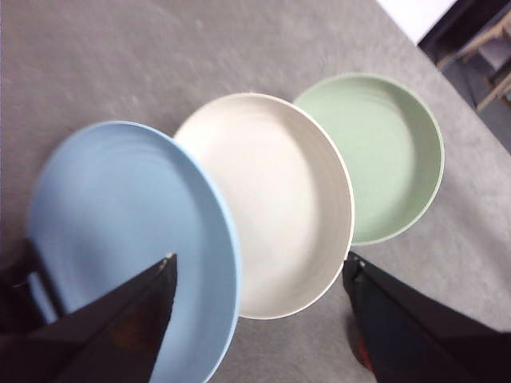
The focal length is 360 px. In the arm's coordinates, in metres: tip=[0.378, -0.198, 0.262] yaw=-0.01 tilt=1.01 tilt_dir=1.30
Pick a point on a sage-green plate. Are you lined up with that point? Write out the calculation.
Sage-green plate: pixel (384, 131)
Going straight down, the gripper lands at: (174, 350)
Error right in the picture ≈ 0.206 m
Error up in the picture ≈ 0.248 m
Picture right, in the arm's axes = (cos(yaw), sin(yaw)) = (cos(-0.01), sin(-0.01)) = (1.000, -0.010)
Picture up, in the arm's axes = (-sin(yaw), cos(yaw)) = (0.010, 1.000)
Move = error right × picture right + error up × picture up = 0.206 × (1.000, -0.010) + 0.248 × (0.010, 1.000) = (0.208, 0.246) m
Goal = tip + move = (0.378, -0.198) + (0.208, 0.246) = (0.586, 0.048) m
Distance to move = √(0.208² + 0.246²) = 0.322 m
Lined up (within 0.02 m)? 0.322 ≥ 0.02, so no
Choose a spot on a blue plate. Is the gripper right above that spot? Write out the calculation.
Blue plate: pixel (123, 199)
Going straight down, the gripper lands at: (174, 350)
Error right in the picture ≈ -0.057 m
Error up in the picture ≈ 0.100 m
Picture right, in the arm's axes = (cos(yaw), sin(yaw)) = (cos(-0.01), sin(-0.01)) = (1.000, -0.010)
Picture up, in the arm's axes = (-sin(yaw), cos(yaw)) = (0.010, 1.000)
Move = error right × picture right + error up × picture up = -0.057 × (1.000, -0.010) + 0.100 × (0.010, 1.000) = (-0.056, 0.101) m
Goal = tip + move = (0.378, -0.198) + (-0.056, 0.101) = (0.322, -0.097) m
Distance to move = √((-0.056)² + 0.101²) = 0.115 m
Lined up (within 0.02 m)? 0.115 ≥ 0.02, so no
